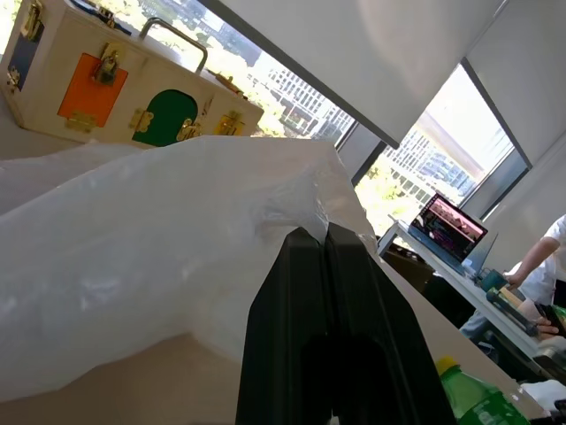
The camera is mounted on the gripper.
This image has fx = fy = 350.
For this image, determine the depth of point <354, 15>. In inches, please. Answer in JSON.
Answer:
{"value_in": 40}
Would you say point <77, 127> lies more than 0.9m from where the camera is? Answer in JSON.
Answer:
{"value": false}
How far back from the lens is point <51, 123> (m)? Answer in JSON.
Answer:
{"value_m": 0.36}
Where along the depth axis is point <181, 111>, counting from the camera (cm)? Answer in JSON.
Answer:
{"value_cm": 46}
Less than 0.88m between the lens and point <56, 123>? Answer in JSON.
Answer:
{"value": true}
